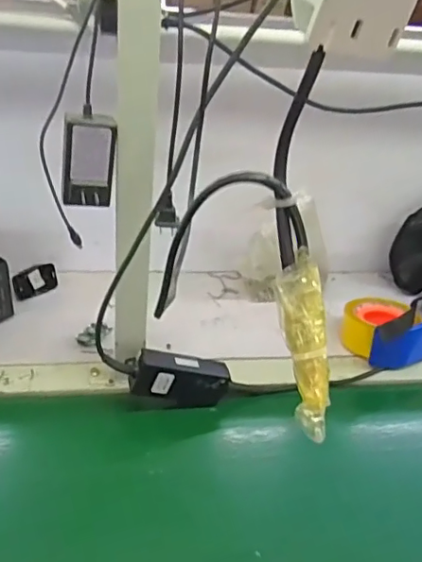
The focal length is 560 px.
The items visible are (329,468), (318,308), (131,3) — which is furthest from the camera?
(329,468)

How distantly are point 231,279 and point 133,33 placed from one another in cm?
51.0

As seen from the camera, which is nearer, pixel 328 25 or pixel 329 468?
pixel 328 25

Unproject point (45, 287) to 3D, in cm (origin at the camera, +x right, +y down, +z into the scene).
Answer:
(-25.9, 1.0, 86.4)

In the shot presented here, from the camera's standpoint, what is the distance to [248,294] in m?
0.912

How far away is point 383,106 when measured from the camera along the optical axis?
630mm

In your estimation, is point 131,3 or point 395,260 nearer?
point 131,3

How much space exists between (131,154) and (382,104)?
0.955 ft

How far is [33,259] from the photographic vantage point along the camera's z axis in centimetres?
88.7

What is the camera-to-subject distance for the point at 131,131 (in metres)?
0.538

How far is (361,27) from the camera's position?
0.551ft

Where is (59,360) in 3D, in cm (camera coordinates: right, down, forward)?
(-19.8, 10.4, 71.7)

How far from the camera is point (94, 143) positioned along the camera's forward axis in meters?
0.524

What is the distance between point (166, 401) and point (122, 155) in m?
0.296

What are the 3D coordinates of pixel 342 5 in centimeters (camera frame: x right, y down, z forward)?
(3.7, -7.7, 15.7)

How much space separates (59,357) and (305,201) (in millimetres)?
428

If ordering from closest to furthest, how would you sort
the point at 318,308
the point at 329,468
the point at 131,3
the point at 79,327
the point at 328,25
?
the point at 328,25 → the point at 318,308 → the point at 131,3 → the point at 79,327 → the point at 329,468

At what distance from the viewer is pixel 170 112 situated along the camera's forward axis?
53.7cm

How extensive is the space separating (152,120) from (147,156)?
36 millimetres

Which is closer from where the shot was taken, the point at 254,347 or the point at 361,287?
the point at 254,347

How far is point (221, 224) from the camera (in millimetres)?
923

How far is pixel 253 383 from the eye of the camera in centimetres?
78.1

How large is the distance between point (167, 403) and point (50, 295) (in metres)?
0.294
